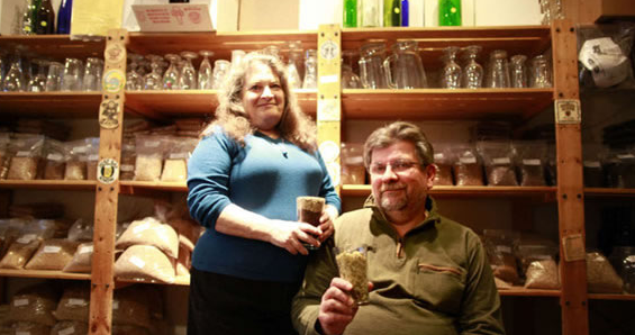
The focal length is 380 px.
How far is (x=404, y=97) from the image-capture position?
7.01ft

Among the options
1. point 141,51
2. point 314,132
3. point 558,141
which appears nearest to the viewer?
point 314,132

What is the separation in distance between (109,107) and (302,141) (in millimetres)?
1247

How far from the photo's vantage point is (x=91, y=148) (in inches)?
90.7

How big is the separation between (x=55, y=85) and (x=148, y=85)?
60 centimetres

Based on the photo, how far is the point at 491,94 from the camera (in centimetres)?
208

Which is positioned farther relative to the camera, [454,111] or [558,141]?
[454,111]

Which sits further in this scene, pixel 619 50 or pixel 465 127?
pixel 465 127

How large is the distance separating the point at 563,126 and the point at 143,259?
2.30m

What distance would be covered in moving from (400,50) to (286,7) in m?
0.94

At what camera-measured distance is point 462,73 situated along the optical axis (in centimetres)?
222

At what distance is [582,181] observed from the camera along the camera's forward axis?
6.50ft

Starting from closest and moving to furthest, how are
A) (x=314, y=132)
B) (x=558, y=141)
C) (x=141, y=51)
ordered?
(x=314, y=132), (x=558, y=141), (x=141, y=51)

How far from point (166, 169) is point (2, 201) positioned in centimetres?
149

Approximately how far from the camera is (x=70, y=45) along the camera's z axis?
2.34m

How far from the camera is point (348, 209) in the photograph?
8.51ft

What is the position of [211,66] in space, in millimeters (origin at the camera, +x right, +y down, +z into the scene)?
(-712, -678, 2567)

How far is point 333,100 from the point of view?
6.68ft

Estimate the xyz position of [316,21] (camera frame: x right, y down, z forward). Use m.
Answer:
(-0.01, -1.02, 2.69)

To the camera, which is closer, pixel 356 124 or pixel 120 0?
pixel 120 0

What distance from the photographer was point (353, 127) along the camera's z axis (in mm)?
2668

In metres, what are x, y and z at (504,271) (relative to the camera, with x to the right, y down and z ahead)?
(0.97, 0.54, 2.03)

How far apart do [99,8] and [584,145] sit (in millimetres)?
2890
